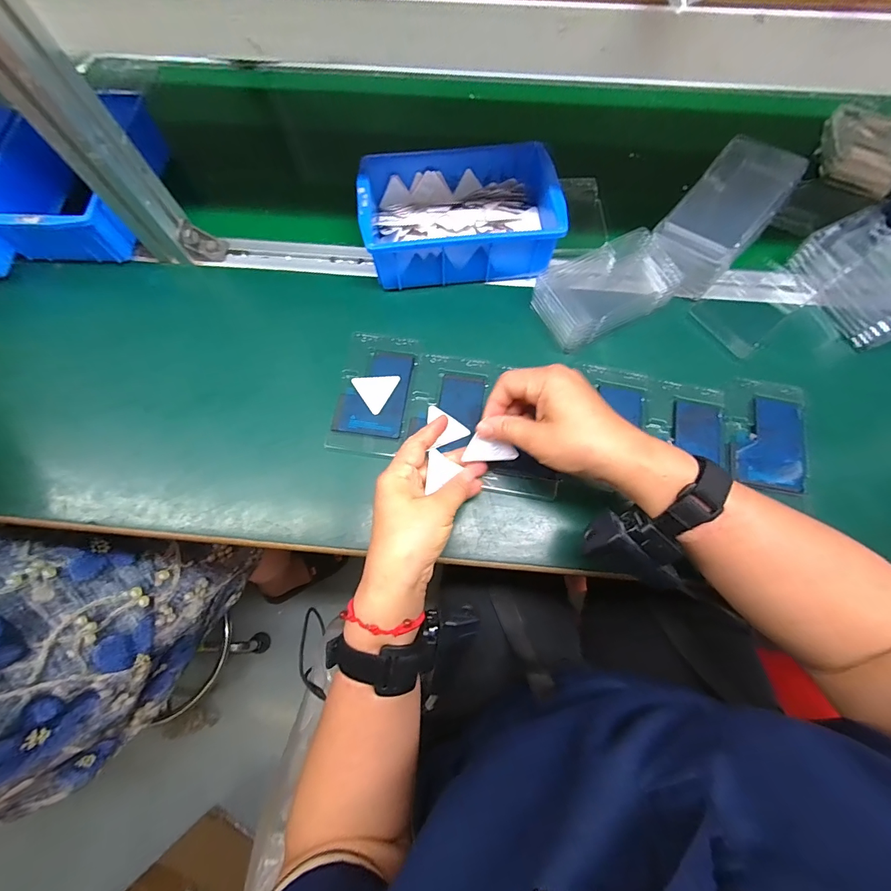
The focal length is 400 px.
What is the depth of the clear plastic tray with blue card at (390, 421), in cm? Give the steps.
Edge pixels: (382, 336), (361, 454)
Actual span ≈ 11.9 cm
Span in pixels = √((382 - 361)² + (454 - 336)²) = 120 px
Distance = focal length × actual span / span in pixels = 400 × 11.9 / 120 = 39.7 cm
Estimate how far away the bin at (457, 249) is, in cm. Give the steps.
Edge pixels: (358, 224), (567, 205)
Actual span ≈ 22.6 cm
Span in pixels = √((567 - 358)² + (224 - 205)²) = 210 px
Distance = focal length × actual span / span in pixels = 400 × 22.6 / 210 = 43.0 cm
